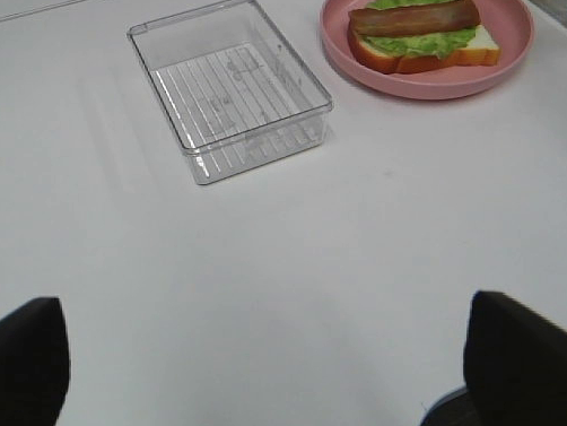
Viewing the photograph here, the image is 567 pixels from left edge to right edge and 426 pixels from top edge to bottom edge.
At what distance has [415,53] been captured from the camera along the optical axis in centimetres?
53.3

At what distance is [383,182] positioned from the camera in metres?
0.470

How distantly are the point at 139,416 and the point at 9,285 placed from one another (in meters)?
0.148

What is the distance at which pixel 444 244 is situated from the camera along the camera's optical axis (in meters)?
0.429

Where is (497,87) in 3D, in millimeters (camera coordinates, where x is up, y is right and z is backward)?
(120, 205, -539)

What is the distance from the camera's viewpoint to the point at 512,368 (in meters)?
0.105

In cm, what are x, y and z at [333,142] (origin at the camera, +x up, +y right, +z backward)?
(6.3, 4.5, -49.9)

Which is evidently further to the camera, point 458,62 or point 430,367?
point 458,62

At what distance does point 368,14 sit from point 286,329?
13.47 inches

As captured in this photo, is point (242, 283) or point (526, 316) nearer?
point (526, 316)

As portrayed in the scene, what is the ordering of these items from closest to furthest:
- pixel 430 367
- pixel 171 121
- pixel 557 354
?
pixel 557 354, pixel 430 367, pixel 171 121

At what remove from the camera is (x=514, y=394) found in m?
0.105

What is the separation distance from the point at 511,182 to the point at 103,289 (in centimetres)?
33.5

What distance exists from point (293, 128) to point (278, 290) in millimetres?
142

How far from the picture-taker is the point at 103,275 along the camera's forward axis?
41.9 centimetres

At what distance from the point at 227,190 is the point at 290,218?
0.201 ft

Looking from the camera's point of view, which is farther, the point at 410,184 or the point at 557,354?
the point at 410,184

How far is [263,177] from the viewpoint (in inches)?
18.73

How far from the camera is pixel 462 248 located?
42.8cm

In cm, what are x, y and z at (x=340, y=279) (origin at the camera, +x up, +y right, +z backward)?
(-4.9, 4.2, -41.2)

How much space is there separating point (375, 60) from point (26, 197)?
344mm

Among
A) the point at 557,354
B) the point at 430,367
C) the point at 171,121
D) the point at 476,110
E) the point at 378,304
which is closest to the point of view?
the point at 557,354

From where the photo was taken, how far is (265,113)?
1.722ft
